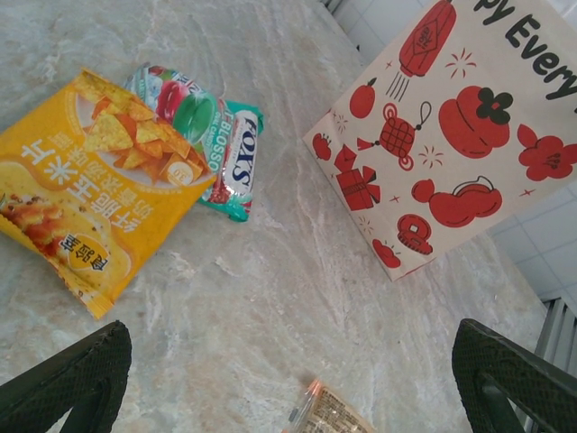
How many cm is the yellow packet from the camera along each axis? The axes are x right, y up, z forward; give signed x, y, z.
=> (-14.3, 2.1, 25.5)
